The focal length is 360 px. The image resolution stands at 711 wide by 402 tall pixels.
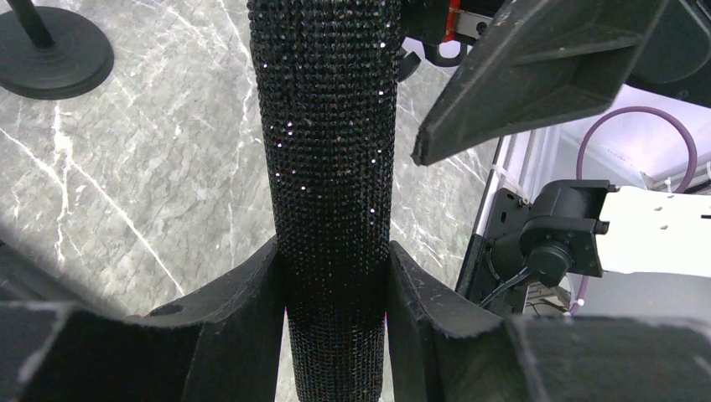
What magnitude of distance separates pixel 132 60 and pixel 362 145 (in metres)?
0.42

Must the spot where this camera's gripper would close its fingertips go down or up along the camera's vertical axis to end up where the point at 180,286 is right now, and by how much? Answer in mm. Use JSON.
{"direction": "down", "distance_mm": 59}

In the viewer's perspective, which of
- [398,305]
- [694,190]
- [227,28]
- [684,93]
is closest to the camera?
[398,305]

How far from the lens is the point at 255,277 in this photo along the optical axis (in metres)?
0.10

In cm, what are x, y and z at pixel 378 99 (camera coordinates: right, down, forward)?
(0.6, -2.6, 9.0)

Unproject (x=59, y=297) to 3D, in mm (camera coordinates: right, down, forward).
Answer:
(-231, 74, 280)

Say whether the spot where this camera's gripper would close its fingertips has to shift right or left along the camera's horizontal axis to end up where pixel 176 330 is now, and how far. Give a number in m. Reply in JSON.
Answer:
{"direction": "left", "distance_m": 0.017}

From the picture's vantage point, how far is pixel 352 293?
11.2cm

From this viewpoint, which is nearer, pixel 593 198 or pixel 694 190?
pixel 593 198

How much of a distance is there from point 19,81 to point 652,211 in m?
0.58

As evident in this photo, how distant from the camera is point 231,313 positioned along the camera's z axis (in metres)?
0.07

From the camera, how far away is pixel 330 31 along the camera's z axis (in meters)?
0.08

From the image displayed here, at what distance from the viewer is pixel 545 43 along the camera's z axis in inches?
4.10

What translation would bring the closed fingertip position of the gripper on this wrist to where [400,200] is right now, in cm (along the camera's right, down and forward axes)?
(6.1, -2.1, 29.0)

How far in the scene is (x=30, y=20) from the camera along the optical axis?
0.33 m

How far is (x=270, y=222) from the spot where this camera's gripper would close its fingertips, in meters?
0.25

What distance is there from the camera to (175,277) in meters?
0.33

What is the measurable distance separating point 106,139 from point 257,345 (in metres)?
0.37

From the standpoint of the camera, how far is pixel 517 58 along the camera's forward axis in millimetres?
99

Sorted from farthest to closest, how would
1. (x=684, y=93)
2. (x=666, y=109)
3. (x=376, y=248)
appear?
(x=666, y=109), (x=684, y=93), (x=376, y=248)

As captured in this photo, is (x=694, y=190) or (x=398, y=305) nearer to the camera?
(x=398, y=305)

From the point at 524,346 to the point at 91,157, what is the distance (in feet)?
1.39

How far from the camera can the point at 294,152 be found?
9.3 centimetres

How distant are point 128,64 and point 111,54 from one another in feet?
0.06

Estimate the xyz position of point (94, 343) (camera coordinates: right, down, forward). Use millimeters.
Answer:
(-26, 14, 36)

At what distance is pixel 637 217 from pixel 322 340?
293 millimetres

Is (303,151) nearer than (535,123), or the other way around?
(303,151)
